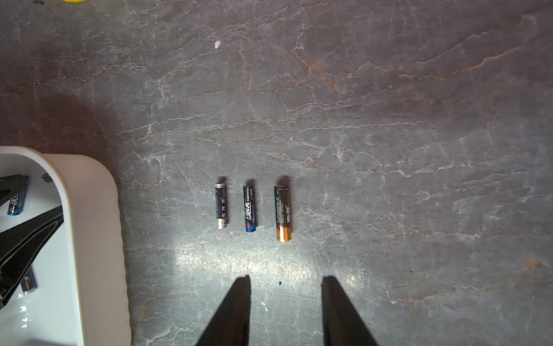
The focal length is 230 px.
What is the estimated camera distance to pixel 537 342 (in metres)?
0.21

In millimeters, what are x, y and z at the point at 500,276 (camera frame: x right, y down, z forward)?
(206, 88, 211)

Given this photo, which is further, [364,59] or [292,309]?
[292,309]

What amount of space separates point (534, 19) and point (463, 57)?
61 mm

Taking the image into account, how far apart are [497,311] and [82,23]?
48.7cm

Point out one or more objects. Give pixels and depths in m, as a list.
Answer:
- blue-marked battery (16,202): 0.262 m

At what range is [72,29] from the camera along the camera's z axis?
0.24 m

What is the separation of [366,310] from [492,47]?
251mm

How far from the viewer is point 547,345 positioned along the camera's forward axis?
21.2 cm

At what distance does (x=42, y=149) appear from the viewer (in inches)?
10.27

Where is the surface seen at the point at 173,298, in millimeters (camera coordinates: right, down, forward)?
(-111, 126, 259)

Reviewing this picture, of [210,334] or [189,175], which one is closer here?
[210,334]

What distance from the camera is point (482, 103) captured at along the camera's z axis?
19.5 cm

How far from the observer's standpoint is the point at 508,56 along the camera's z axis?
18.8cm

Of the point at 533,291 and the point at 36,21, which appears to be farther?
the point at 36,21

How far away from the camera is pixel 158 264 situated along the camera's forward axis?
0.26m

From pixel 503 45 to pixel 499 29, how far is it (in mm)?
13

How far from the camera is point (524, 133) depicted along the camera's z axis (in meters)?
0.19
